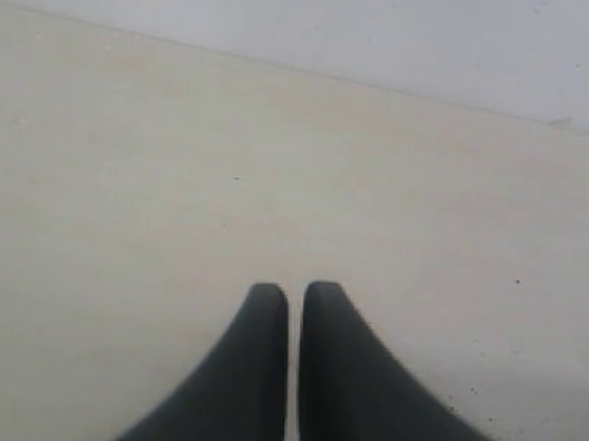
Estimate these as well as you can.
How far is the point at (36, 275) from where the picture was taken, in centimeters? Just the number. 37.4
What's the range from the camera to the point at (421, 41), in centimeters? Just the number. 65.7
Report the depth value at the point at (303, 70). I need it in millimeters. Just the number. 677
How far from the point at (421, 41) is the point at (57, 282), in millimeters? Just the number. 427
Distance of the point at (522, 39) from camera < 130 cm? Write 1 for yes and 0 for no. 1
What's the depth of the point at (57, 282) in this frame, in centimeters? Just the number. 37.3
